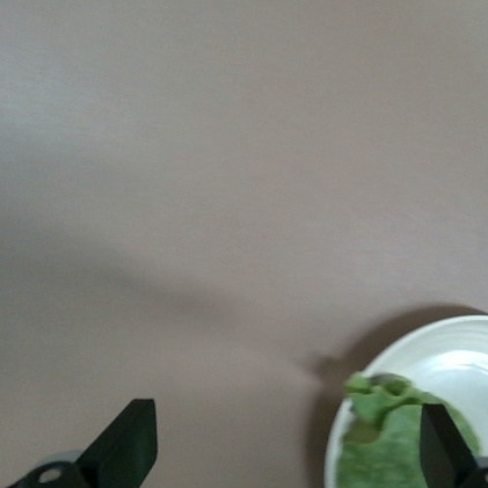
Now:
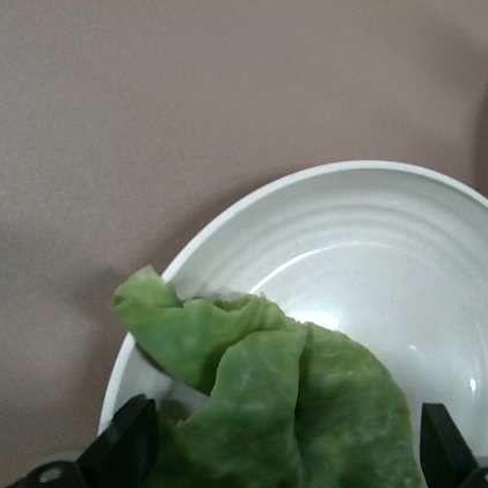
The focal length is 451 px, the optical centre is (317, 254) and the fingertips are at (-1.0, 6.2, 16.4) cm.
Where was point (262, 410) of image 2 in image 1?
[403, 442]
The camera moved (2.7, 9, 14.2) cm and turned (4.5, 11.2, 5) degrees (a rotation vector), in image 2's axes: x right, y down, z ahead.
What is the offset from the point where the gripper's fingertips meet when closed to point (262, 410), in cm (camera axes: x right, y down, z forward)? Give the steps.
Same point in image 1: (403, 442)
Lens distortion: small
Corrected for the turn = (403, 442) rotated by (-4.5, -11.2, -5) degrees = (333, 476)
Shift in x = 333 - 262 = 71 px
Pixels from centre = 333 - 317 = 16 px
Depth = (focal length · move right - pixels from centre · move ahead) / shift = (451 · 2.7 - 16 · 14.2) / 71 = (1217.7 - 227.2) / 71 = 990.5 / 71 = 14.0 cm
Right of the camera = (x - centre x) · depth / focal length = (262 - 317) · 14.0 / 451 = -1.7 cm
Down from the camera = (y - centre y) · depth / focal length = (410 - 254) · 14.0 / 451 = 4.8 cm
Offset = (right, down, depth) - fingertips = (-1.7, 4.8, 14.0) - (-1.0, 6.2, 16.4) = (-0.7, -1.4, -2.4) cm
Between the fingers? maybe
